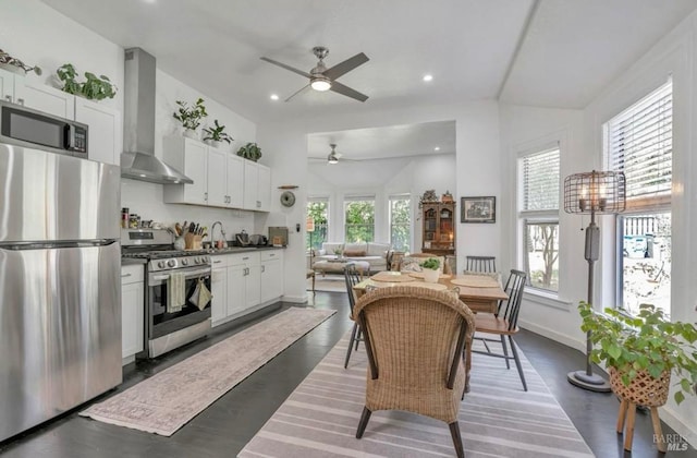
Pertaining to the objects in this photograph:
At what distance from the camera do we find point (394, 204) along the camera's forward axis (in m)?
8.74

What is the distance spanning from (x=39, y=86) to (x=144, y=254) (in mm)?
1480

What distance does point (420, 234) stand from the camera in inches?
315

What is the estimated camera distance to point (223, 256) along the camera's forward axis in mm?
3895

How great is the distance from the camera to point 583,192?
8.59ft

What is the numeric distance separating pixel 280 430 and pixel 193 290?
6.60 feet

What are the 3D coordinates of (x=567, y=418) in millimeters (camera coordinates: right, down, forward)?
(1431, 1232, 2039)

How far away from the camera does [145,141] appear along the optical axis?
132 inches

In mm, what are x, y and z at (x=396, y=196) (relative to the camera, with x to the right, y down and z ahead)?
(1341, -889, 8648)

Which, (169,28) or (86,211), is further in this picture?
(169,28)

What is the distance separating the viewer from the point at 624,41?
2314 millimetres

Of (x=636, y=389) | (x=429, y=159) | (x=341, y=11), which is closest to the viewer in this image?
(x=636, y=389)

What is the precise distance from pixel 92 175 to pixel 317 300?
3.91 meters

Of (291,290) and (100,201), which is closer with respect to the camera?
(100,201)

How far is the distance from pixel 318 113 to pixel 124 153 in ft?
9.20

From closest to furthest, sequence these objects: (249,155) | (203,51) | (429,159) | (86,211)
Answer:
(86,211)
(203,51)
(249,155)
(429,159)

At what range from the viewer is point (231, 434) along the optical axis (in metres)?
1.87

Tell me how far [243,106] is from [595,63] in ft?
14.0

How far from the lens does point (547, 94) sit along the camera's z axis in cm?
340

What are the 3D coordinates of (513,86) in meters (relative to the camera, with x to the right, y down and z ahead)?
(1.95, -1.68, 3.69)

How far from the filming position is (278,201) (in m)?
5.43

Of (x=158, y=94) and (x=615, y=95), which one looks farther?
(x=158, y=94)

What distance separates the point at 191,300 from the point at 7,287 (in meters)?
1.64
